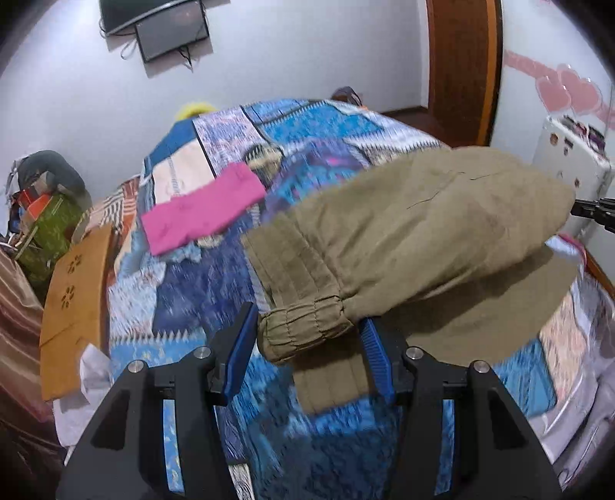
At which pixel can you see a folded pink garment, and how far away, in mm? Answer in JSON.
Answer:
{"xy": [200, 210], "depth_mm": 433}

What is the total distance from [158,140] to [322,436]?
61.87 inches

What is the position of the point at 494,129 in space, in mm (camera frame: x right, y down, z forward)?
(1093, -697, 934)

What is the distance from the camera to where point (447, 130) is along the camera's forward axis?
66.97 inches

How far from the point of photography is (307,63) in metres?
1.24

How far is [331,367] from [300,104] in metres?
0.73

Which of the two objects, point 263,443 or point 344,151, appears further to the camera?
point 344,151

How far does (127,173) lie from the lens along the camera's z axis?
111.6cm

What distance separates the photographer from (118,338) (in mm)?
228

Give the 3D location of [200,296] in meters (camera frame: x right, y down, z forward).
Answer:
(-0.143, 0.064, 0.282)

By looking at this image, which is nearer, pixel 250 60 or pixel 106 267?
pixel 106 267

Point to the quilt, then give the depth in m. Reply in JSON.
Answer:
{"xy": [308, 127], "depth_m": 0.531}

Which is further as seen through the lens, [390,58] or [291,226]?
[390,58]

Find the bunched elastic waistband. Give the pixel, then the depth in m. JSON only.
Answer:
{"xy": [304, 327], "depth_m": 0.108}

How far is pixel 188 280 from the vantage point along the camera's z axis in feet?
1.01

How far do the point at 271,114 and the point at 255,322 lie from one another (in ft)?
2.29

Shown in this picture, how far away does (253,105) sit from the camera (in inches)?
26.36

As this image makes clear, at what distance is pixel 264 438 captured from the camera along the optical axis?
12.0cm

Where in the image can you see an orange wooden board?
(73, 285)

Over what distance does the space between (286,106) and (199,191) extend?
399 millimetres

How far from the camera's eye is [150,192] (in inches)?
19.83
